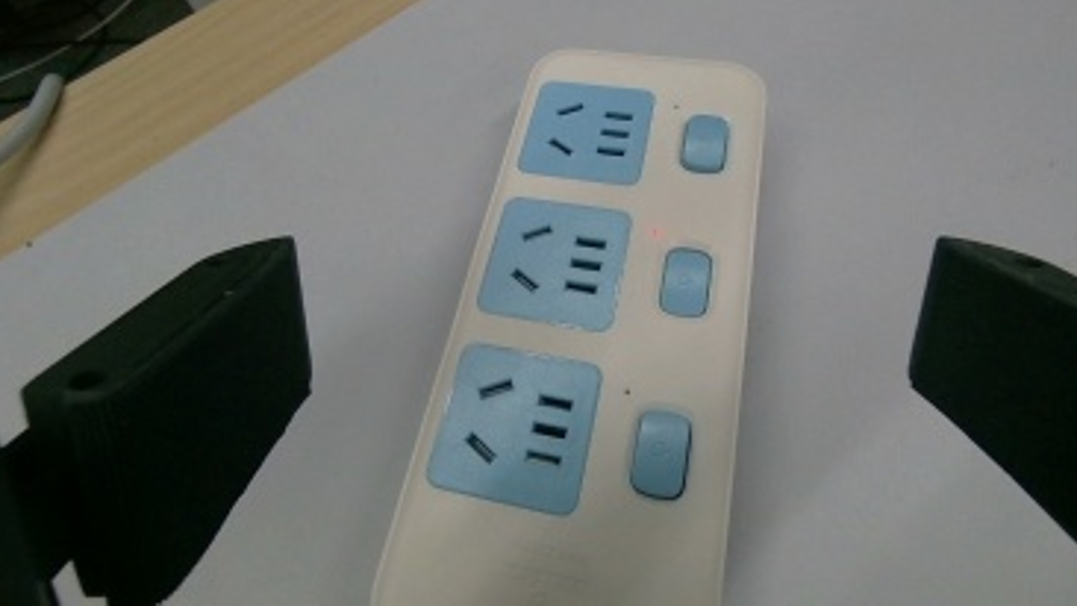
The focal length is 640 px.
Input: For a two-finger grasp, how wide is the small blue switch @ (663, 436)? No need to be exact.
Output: 1 cm
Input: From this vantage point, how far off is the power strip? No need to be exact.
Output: 13 cm
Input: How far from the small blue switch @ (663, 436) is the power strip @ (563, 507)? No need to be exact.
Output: 3 cm
